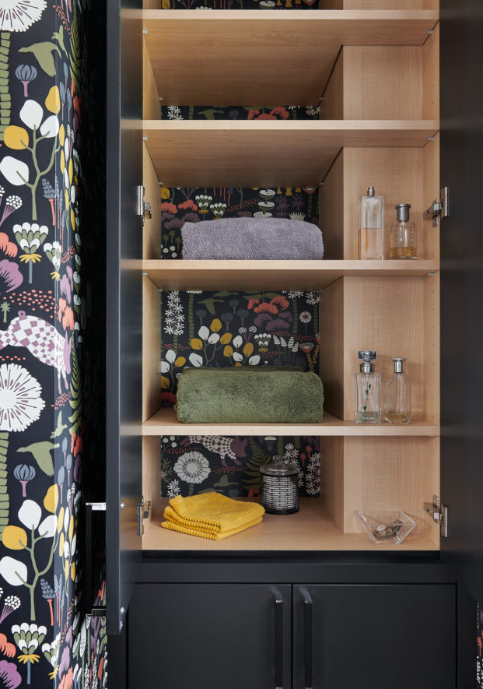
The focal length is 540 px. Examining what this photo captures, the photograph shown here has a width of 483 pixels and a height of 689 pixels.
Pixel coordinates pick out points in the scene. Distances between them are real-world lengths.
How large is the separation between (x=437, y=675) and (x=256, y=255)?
3.38 ft

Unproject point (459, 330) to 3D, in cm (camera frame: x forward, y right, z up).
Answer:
(113, 45, 3)

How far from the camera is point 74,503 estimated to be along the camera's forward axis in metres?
0.97

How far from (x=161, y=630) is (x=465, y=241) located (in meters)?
1.05

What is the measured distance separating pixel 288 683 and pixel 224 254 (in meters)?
0.98

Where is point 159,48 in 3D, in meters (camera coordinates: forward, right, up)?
(1.36, -0.21, 0.75)

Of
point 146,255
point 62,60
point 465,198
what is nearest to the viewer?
point 62,60

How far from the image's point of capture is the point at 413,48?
1376 millimetres

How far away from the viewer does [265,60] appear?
1.42 m

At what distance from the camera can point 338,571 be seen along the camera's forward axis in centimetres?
120

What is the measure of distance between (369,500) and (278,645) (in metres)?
0.41

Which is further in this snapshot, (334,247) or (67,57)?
(334,247)

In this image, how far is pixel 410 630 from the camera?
1190 millimetres

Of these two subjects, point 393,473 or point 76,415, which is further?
point 393,473

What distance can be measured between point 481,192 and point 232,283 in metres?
0.70

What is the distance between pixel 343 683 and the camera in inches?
46.5

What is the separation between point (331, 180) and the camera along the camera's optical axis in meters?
1.53

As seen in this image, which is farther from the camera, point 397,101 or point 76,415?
point 397,101

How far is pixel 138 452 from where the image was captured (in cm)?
112

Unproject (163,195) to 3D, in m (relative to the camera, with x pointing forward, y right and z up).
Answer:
(1.68, -0.24, 0.47)

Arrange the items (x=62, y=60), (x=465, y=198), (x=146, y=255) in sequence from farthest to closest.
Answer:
(x=146, y=255) > (x=465, y=198) > (x=62, y=60)

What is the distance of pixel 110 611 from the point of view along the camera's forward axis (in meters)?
0.86

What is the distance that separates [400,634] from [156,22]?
149cm
